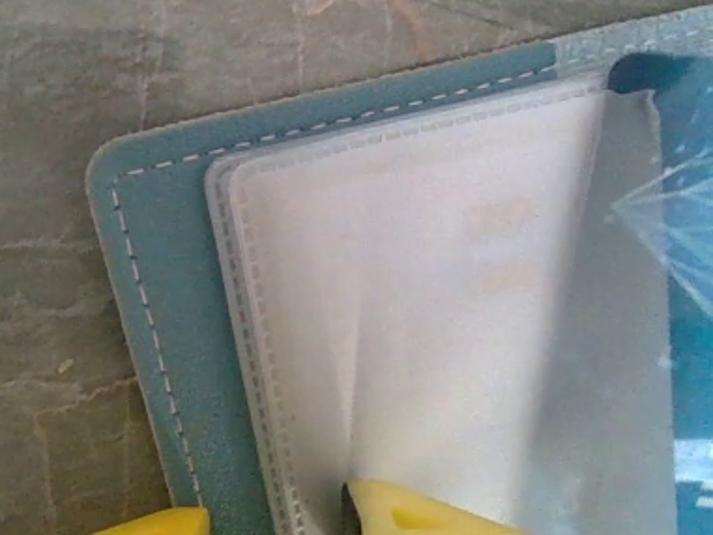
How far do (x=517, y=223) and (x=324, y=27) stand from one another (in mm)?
34

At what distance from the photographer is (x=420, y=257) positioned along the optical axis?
92mm

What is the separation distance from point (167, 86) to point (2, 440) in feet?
0.153

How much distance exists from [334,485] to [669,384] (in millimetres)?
51

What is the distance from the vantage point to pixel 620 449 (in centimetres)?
11.0

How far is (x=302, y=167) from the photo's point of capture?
0.277 feet

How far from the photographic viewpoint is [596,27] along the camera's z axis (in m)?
0.103

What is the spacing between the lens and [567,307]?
10.2 cm

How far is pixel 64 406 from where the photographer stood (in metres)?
0.086

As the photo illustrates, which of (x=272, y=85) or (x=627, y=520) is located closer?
(x=272, y=85)

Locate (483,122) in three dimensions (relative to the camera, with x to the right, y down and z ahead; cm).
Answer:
(1.5, -1.8, 9.1)

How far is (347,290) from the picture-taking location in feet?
0.294

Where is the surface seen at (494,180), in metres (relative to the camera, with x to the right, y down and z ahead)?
(0.017, -0.011, 0.093)

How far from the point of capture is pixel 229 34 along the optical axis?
3.35 inches

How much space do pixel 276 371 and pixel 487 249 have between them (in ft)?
0.100

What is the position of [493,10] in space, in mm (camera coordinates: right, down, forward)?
(18, -34, 98)

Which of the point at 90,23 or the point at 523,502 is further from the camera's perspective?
the point at 523,502

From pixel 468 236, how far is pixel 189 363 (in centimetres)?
3.8

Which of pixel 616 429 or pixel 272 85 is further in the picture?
pixel 616 429

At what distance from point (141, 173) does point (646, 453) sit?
0.081 m

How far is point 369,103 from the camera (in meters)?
0.090
